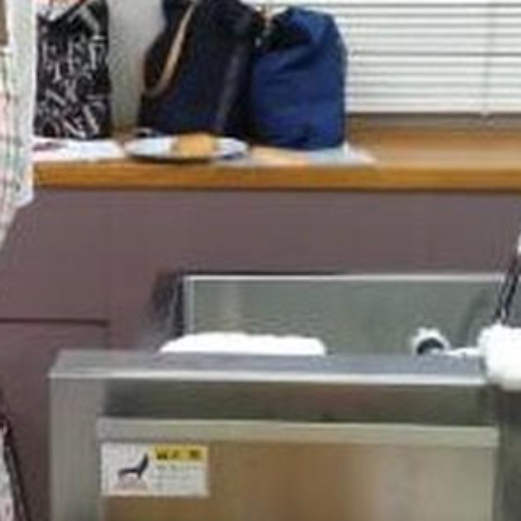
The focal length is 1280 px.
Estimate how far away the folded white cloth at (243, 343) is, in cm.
124.2
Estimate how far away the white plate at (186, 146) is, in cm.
240.6
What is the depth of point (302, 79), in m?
2.553
